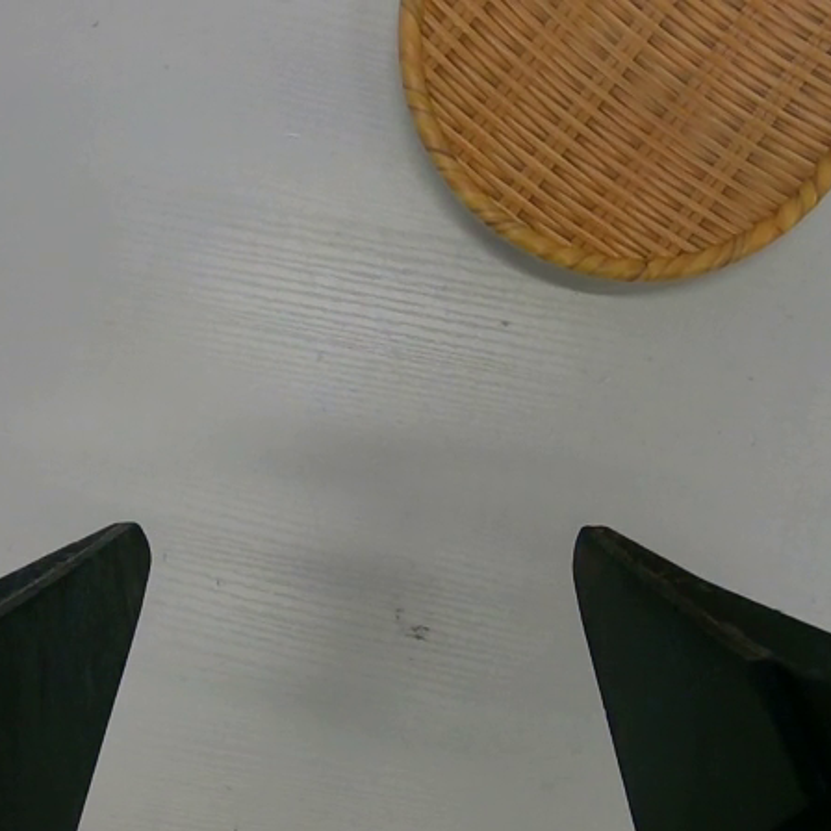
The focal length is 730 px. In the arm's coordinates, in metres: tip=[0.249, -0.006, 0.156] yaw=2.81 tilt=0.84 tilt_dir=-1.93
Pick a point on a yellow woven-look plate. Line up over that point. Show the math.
Yellow woven-look plate: pixel (631, 140)
Spot straight below the gripper: (366, 484)
Offset right in the picture: about 0.099 m
Offset up in the picture: about 0.130 m
Picture right, in the arm's axes = (cos(yaw), sin(yaw)) = (cos(2.81), sin(2.81)) = (-0.946, 0.326)
Picture up, in the arm's axes = (-sin(yaw), cos(yaw)) = (-0.326, -0.946)
Move = offset right * picture right + offset up * picture up = 0.099 * (-0.946, 0.326) + 0.130 * (-0.326, -0.946) = (-0.136, -0.091) m
New position = tip + move = (0.249, -0.006) + (-0.136, -0.091) = (0.113, -0.097) m
Distance to move = sqrt((-0.136)^2 + (-0.091)^2) = 0.164 m
Lined up before the move (within 0.02 m)? 0.164 >= 0.02, so no
